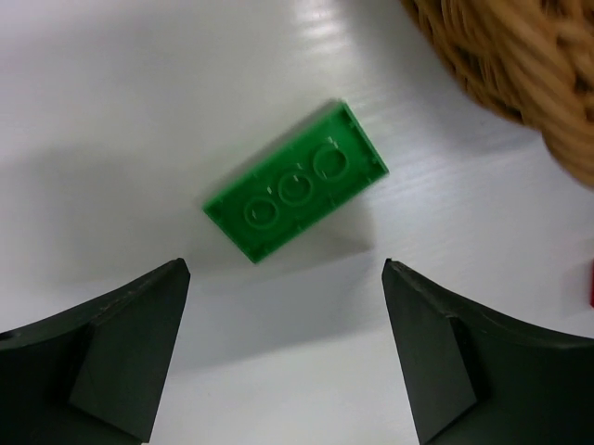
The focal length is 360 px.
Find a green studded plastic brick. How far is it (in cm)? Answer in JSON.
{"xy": [330, 161], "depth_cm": 13.8}
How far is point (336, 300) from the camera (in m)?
0.17
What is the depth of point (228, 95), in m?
0.13
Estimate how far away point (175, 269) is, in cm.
13.8
